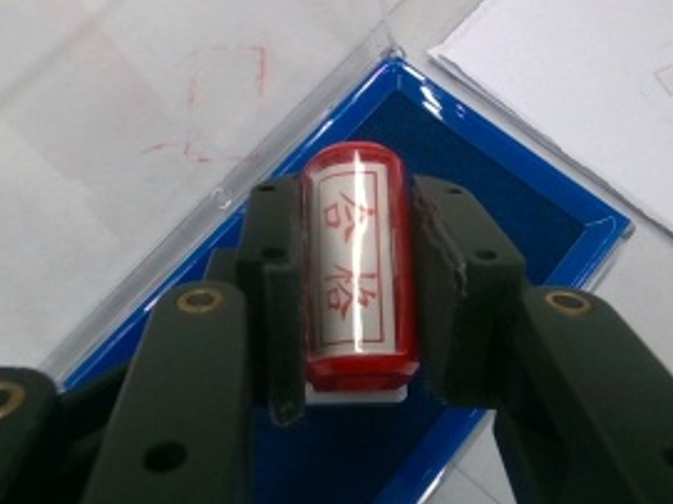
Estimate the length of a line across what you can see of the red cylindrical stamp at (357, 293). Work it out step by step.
Actual size ≈ 5.0 cm
Edge pixels: (350, 142), (363, 390)
Size in pixels = √((363 - 350)² + (390 - 142)²) = 248 px
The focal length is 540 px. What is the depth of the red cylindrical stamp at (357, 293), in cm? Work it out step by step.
Depth = focal length · actual size / size in pixels = 540 · 5.0 / 248 = 10.9 cm
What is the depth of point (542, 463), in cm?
7.3
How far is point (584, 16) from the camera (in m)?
0.179
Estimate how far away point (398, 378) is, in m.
0.106
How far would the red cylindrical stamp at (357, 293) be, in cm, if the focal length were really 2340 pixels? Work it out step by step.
Depth = focal length · actual size / size in pixels = 2340 · 5.0 / 248 = 47.2 cm
